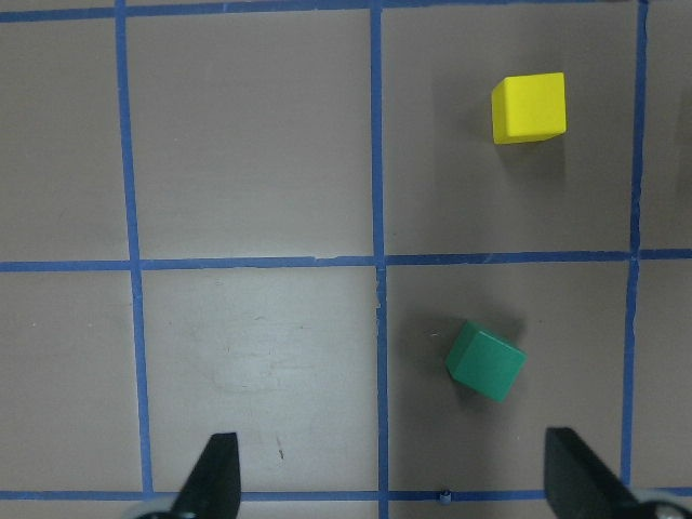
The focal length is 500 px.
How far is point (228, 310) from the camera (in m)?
0.49
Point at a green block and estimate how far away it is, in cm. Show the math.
Pixel: (483, 361)
Endpoints: (453, 345), (515, 378)
Span in the image = √((515 − 453)² + (378 − 345)²) = 70 px
True span ≈ 6.1 cm
Depth = focal length × true span / span in the image = 500 × 6.1 / 70 = 43.6 cm
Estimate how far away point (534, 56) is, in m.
0.46
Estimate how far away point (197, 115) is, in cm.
46.9
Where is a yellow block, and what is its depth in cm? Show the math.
Pixel: (530, 112)
Endpoints: (492, 111), (564, 105)
Span in the image = √((564 − 492)² + (111 − 105)²) = 72 px
True span ≈ 5.9 cm
Depth = focal length × true span / span in the image = 500 × 5.9 / 72 = 41.0 cm
